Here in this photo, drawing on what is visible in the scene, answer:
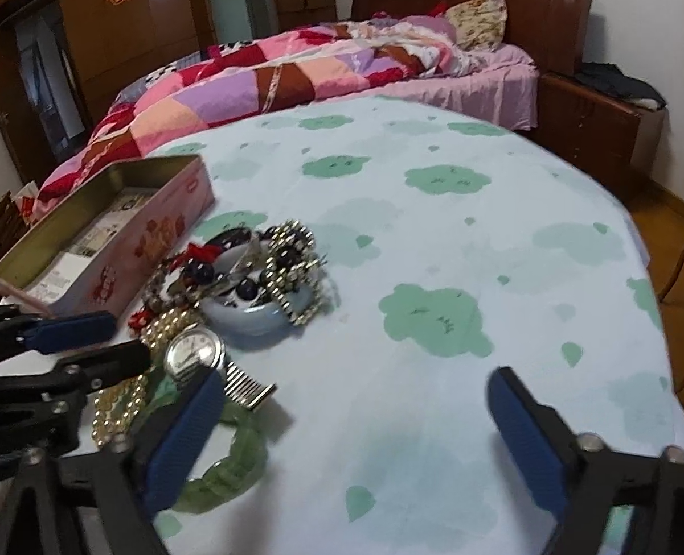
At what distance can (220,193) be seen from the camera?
322mm

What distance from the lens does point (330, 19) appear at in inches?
113.87

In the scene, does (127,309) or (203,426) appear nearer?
(203,426)

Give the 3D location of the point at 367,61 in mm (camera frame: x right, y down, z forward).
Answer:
(87, -782, 1089)

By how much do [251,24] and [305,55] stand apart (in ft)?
9.99

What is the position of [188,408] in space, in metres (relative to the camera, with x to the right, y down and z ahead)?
(-0.043, 0.036, 0.086)

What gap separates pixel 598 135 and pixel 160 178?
150.1cm

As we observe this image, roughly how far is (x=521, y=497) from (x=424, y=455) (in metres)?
0.04

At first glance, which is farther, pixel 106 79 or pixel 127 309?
pixel 106 79

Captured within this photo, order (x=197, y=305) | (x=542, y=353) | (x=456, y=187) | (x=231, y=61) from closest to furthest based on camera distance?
1. (x=542, y=353)
2. (x=197, y=305)
3. (x=456, y=187)
4. (x=231, y=61)

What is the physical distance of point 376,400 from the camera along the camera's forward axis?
149 mm

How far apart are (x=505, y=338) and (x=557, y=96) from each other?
1531mm

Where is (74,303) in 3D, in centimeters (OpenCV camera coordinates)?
(-17.0, 1.7, 17.4)

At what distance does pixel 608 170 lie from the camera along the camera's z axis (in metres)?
1.07

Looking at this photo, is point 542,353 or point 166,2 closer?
point 542,353

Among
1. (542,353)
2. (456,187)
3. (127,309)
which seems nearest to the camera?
(542,353)

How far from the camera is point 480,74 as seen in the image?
1.15 m

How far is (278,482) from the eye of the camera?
0.12 m

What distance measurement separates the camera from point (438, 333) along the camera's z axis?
170 mm

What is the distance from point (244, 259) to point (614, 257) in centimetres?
23.1

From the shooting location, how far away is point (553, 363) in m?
0.14

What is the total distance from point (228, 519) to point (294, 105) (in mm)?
1077

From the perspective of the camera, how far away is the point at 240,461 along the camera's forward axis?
122 mm
